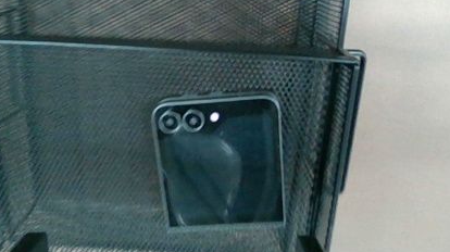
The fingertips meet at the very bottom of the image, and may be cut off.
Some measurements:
In the pointing direction, the distance still to close between the jaws and the phone at pixel (219, 153) is 80 mm.
With respect to the fingers, the phone at pixel (219, 153) is located on the right.
On the wrist cam picture, the phone at pixel (219, 153) is away from where the fingers aim, vertically, by 16 mm up.
